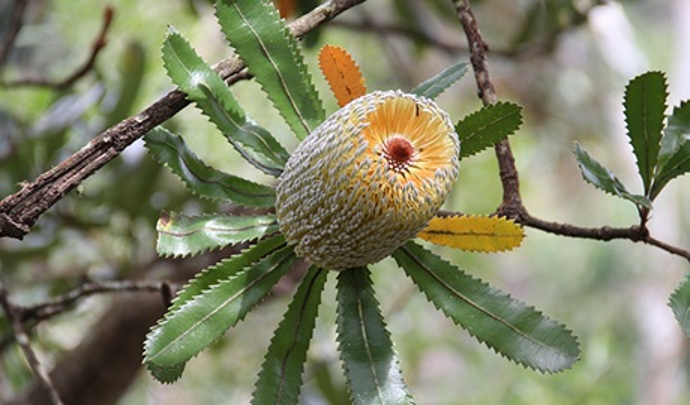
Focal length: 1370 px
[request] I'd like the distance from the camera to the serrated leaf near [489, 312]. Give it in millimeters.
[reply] 667
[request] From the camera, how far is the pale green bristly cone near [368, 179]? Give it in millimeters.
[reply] 615
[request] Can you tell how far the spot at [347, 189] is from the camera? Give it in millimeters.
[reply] 621
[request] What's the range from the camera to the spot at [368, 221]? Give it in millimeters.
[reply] 621
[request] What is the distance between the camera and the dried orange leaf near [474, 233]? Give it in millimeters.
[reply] 673
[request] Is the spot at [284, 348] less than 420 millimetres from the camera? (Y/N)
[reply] N
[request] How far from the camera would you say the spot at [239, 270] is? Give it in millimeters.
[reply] 682
